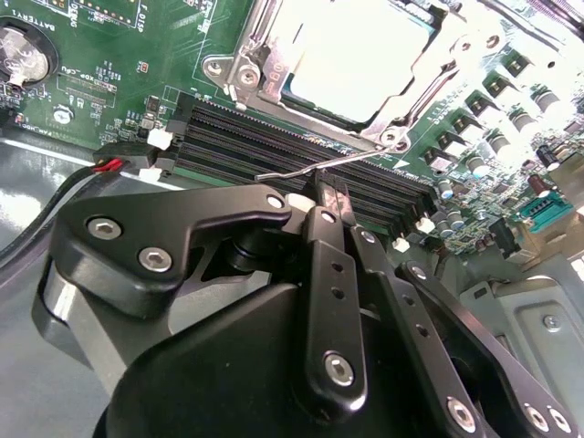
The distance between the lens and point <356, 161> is 18.0 centimetres.
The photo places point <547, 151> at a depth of 18.0 centimetres.
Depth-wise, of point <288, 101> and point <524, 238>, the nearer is point <288, 101>.
